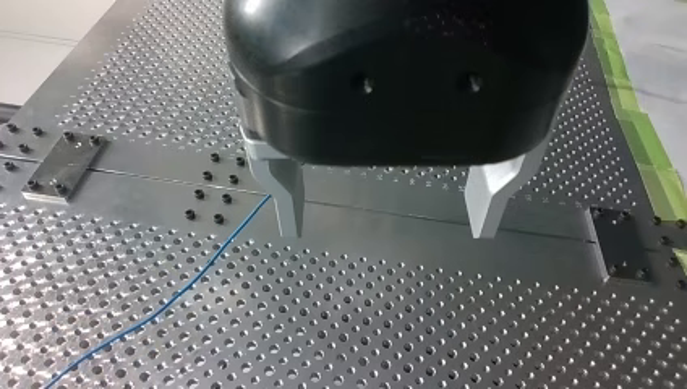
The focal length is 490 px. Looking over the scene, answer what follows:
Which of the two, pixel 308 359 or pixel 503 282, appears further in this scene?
pixel 503 282

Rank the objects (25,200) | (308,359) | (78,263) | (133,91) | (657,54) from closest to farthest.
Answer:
1. (308,359)
2. (78,263)
3. (25,200)
4. (133,91)
5. (657,54)

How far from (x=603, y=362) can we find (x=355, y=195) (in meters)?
0.30

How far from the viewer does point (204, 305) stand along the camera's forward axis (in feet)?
1.51

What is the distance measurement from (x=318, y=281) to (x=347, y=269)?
0.03m

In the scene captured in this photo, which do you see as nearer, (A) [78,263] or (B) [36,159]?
(A) [78,263]

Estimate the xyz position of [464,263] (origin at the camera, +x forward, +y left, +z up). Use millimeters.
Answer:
(518, -121, -56)

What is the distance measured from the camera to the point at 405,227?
0.54 metres

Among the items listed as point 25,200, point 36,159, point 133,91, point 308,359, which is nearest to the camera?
point 308,359

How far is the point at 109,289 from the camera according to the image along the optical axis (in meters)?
0.46

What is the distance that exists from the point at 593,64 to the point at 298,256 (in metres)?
0.61

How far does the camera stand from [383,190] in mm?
577

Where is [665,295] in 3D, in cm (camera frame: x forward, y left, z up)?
(51.5, -32.9, -9.0)

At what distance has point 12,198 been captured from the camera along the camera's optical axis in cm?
51.9

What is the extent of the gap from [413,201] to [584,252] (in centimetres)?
19.4

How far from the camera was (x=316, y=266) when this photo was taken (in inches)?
19.62

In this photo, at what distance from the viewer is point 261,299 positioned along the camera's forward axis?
469 mm

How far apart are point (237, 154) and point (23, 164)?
0.23 metres

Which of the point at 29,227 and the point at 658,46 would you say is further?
the point at 658,46

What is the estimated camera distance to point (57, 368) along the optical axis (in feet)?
1.34

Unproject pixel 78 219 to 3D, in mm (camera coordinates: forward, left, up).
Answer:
(509, 278, -10)

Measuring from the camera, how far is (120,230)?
1.656ft

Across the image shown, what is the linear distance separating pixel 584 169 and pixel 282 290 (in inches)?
16.51
